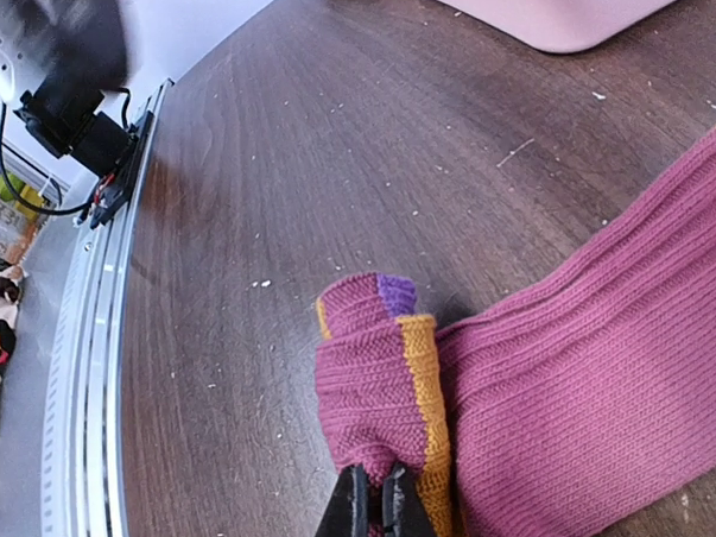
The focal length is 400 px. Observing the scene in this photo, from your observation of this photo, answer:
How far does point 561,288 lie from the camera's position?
97 mm

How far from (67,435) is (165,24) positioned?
1.852 feet

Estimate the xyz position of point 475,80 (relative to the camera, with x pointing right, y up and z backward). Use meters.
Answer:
(0.054, 0.087, -0.167)

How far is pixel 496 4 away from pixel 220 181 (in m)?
0.19

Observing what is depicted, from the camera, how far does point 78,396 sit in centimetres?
23.0

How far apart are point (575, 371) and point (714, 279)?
4.4 centimetres

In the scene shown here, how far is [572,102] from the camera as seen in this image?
13.3cm

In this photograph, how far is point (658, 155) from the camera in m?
0.10

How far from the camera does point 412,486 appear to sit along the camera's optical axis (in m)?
0.08

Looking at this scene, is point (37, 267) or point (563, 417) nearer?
point (563, 417)

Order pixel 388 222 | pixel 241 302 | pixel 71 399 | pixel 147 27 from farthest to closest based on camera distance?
pixel 147 27 → pixel 71 399 → pixel 241 302 → pixel 388 222

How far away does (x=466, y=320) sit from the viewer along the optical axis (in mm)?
108

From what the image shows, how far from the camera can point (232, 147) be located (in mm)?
264

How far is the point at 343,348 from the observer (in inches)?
3.92

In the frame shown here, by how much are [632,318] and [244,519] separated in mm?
141

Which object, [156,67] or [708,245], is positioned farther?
[156,67]

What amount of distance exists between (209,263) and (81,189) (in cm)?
47.9

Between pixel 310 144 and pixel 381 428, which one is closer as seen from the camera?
pixel 381 428

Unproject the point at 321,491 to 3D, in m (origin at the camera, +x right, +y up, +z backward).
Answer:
(-0.012, -0.072, -0.116)

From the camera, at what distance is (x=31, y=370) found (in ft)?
1.04

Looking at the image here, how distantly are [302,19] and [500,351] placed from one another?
0.37 m

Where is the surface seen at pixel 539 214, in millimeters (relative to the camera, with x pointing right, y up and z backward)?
(59, 18, -121)

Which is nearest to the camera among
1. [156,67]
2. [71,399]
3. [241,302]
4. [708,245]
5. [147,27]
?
[708,245]
